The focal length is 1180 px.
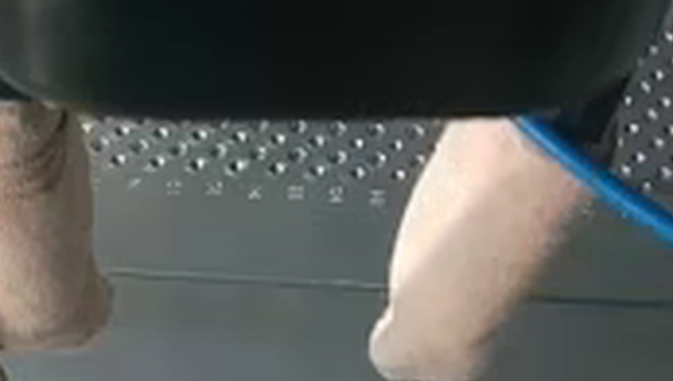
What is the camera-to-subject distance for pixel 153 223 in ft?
1.815

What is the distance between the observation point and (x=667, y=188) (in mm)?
604

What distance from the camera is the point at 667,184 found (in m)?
0.605

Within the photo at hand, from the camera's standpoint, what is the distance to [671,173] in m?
0.611

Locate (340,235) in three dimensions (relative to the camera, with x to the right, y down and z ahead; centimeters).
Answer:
(0.2, 2.1, 56.0)

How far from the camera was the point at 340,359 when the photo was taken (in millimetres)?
514

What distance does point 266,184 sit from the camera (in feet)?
1.891

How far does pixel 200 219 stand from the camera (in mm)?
557

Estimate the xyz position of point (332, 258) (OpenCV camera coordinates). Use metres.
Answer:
(-0.002, 0.032, 0.550)

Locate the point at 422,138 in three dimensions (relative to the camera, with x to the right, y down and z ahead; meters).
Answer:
(0.043, -0.026, 0.608)

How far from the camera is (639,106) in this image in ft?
2.109

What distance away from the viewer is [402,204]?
0.579 metres
